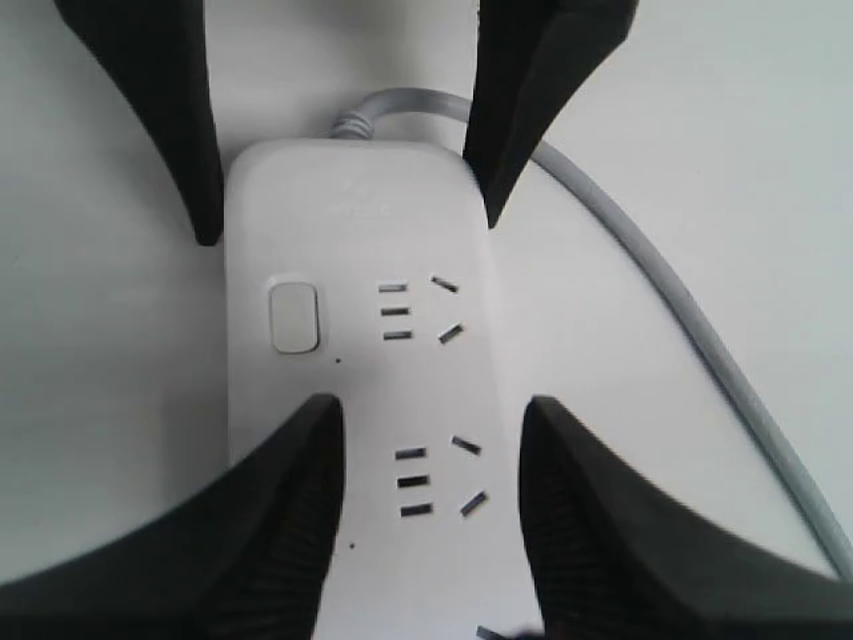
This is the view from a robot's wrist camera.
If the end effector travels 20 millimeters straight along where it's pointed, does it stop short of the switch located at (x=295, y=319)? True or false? True
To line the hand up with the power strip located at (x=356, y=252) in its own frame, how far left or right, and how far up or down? Left by 1.9 centimeters, up by 2.4 centimeters
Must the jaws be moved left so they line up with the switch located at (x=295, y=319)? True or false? True
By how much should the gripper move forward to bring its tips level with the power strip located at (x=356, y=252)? Approximately 6.1 centimeters
